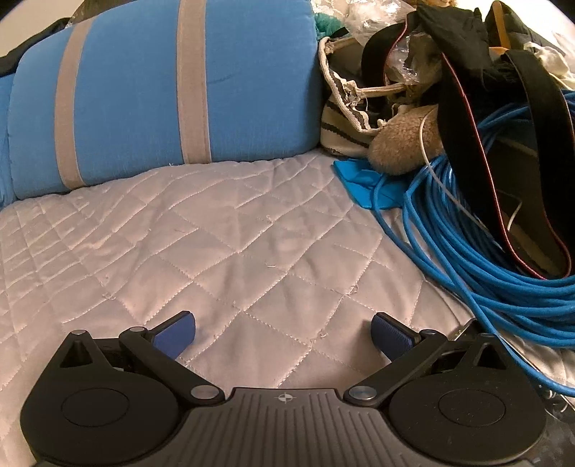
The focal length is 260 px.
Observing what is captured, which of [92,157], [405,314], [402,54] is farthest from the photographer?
[92,157]

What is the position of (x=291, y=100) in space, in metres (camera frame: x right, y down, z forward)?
(0.009, -0.210, 0.339)

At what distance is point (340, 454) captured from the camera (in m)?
0.039

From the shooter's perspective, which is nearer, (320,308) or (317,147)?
(320,308)

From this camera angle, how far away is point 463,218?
203mm

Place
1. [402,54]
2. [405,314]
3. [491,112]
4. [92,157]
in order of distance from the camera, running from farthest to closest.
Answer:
[92,157] → [402,54] → [491,112] → [405,314]

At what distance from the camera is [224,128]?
339 mm

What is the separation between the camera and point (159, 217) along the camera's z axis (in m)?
0.232

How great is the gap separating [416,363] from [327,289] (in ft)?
0.333

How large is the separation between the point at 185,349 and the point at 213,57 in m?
0.362

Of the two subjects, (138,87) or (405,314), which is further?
(138,87)

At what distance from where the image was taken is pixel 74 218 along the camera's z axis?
0.871ft

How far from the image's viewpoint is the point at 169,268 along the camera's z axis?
0.180 metres

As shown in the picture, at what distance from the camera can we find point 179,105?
31.1cm

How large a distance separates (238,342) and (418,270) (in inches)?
5.38

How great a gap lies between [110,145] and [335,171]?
1.057ft

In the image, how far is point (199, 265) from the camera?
183mm

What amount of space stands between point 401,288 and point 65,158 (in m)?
0.475

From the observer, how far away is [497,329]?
12.6 cm

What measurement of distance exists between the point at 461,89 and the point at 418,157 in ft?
0.307

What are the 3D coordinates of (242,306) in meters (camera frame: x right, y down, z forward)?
(-0.025, 0.034, 0.155)

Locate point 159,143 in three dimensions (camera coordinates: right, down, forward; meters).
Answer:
(-0.176, -0.149, 0.328)

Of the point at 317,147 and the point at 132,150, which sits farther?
the point at 317,147
